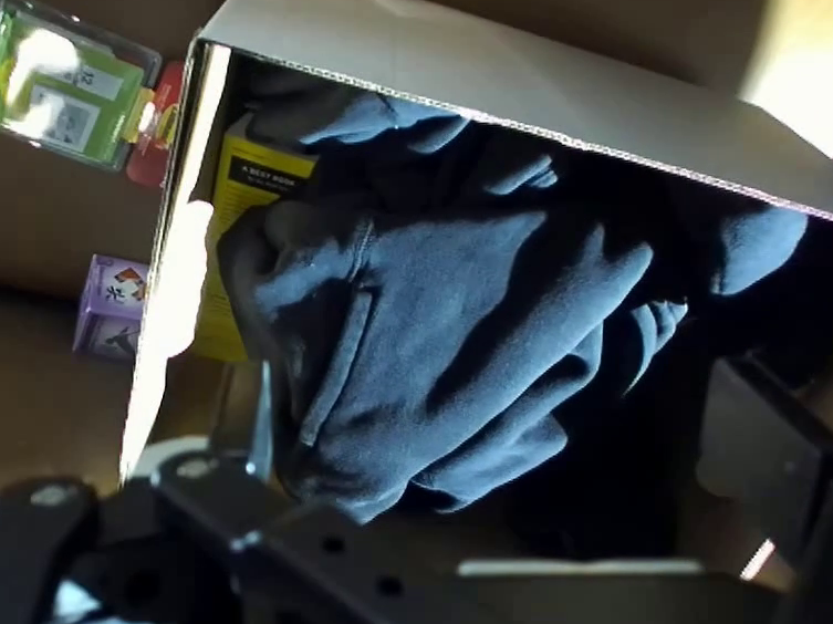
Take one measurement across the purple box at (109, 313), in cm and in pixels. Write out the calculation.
Actual span ~ 8.2 cm
Opposite edges: (103, 356), (119, 258)
Span in the image = sqrt((119 - 103)**2 + (356 - 258)**2) = 99 px
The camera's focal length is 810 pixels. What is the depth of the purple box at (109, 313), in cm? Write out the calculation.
Distance = focal length * actual span / span in the image = 810 * 8.2 / 99 = 67.1 cm
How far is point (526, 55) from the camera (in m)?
0.52
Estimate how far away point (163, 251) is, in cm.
41.2
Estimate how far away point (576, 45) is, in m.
0.62
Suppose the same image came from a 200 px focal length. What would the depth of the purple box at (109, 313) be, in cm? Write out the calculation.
Distance = focal length * actual span / span in the image = 200 * 8.2 / 99 = 16.6 cm
